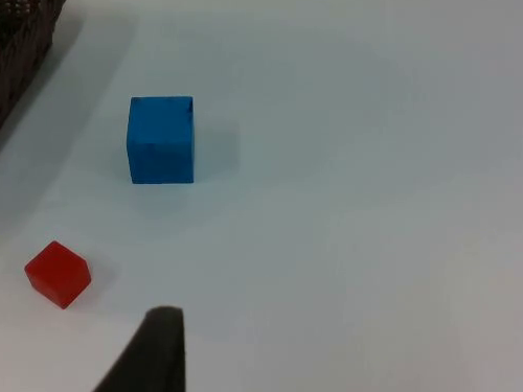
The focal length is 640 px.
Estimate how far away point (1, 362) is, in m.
0.41
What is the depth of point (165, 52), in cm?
61.5
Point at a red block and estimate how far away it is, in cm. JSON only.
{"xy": [57, 274], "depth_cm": 42.5}
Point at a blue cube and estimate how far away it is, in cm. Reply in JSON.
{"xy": [160, 140], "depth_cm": 46.9}
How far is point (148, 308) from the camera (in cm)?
43.7
